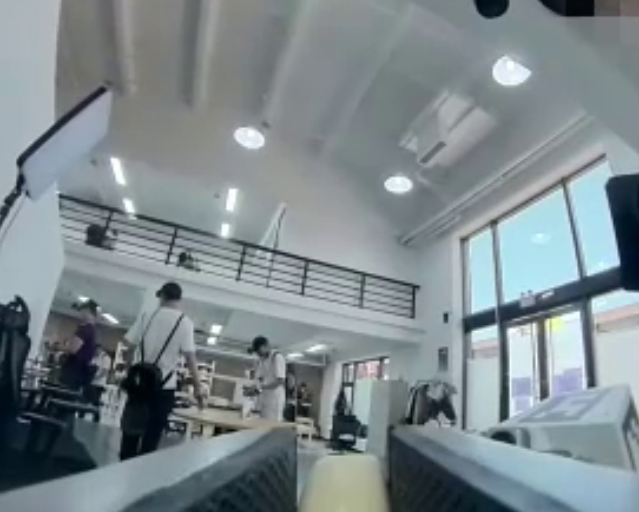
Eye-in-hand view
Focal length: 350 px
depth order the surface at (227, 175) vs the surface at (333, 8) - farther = The surface at (227, 175).
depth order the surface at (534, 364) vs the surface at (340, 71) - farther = The surface at (340, 71).
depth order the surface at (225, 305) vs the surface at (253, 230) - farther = The surface at (253, 230).
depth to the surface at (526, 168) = 17ft.
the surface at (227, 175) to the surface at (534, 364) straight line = 20ft.
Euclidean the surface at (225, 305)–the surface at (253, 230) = 7ft.
